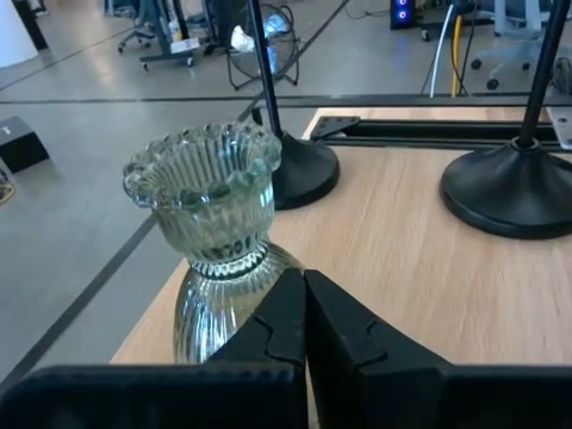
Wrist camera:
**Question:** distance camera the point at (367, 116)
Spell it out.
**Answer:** Two feet.

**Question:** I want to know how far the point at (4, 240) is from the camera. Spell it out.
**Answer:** Six feet.

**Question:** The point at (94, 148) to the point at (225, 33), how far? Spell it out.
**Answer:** Six feet.

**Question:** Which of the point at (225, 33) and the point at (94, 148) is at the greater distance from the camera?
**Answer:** The point at (225, 33).

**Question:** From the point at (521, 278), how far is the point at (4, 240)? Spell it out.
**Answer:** Eight feet.

